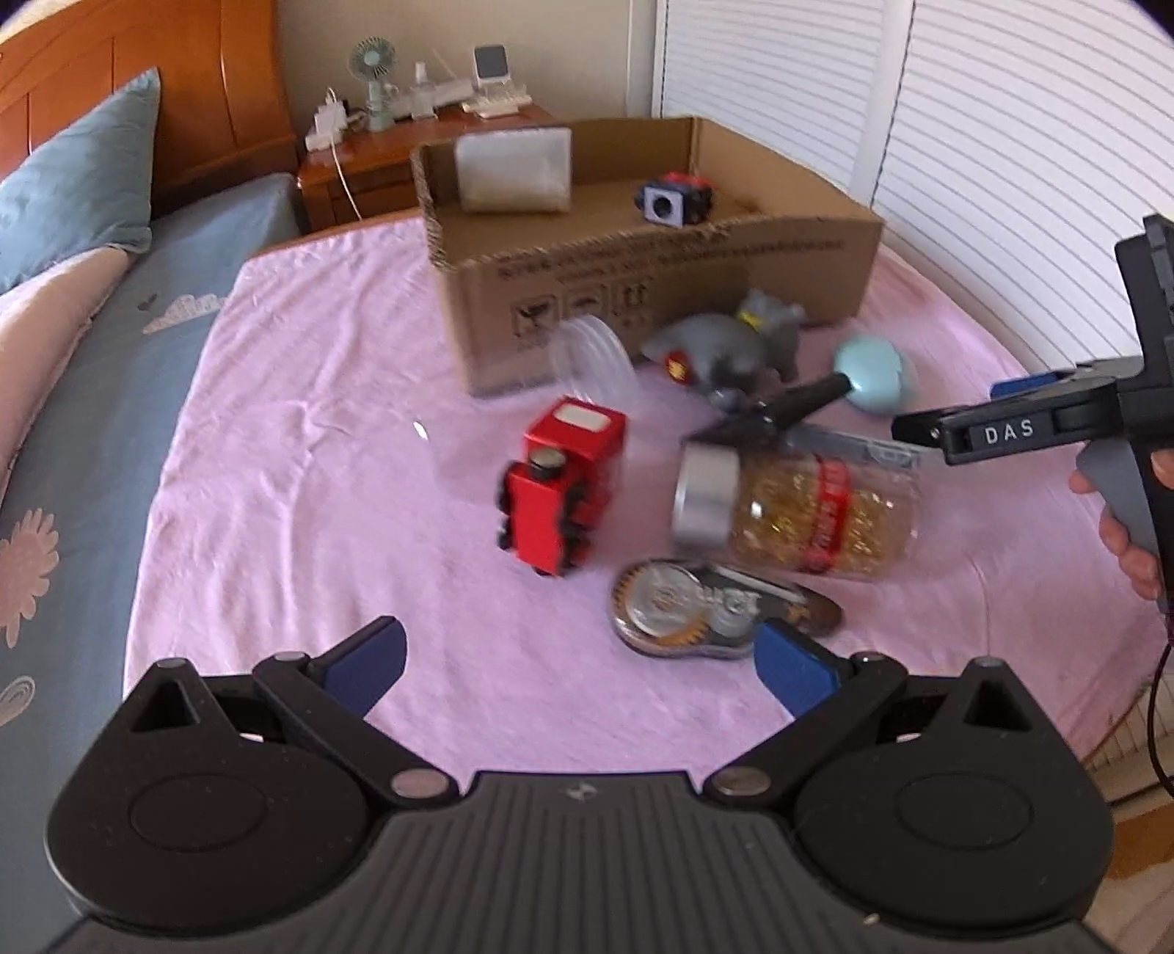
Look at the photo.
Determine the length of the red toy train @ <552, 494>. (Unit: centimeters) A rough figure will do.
Roughly 6 cm at its longest.
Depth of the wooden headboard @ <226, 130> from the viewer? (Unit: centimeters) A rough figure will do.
The depth is 71 cm.
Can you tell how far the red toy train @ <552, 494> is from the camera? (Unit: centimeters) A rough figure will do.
The camera is 17 cm from the red toy train @ <552, 494>.
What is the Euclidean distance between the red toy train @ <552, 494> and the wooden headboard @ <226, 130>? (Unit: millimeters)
~1104 mm
